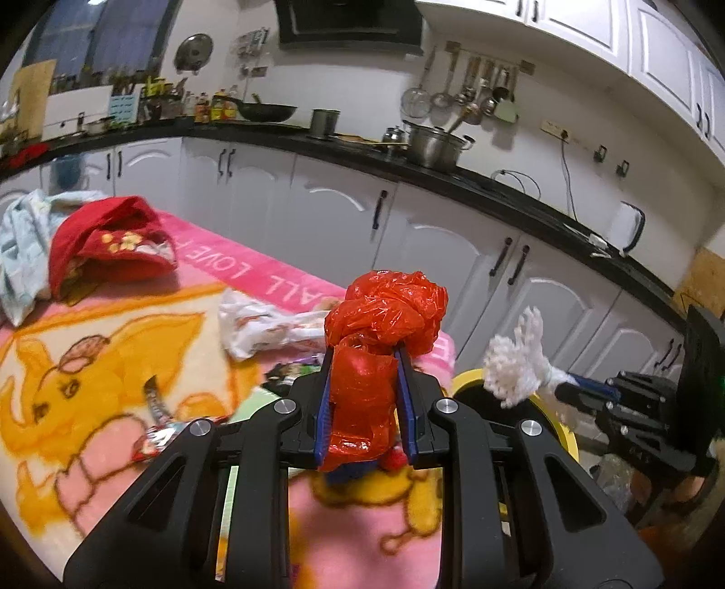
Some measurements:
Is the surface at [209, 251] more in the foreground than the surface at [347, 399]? no
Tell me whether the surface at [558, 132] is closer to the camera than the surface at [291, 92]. yes
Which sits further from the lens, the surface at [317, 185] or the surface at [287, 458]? surface at [317, 185]
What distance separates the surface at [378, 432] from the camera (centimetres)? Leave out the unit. 9.8
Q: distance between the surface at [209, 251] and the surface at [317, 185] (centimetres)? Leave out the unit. 55.3
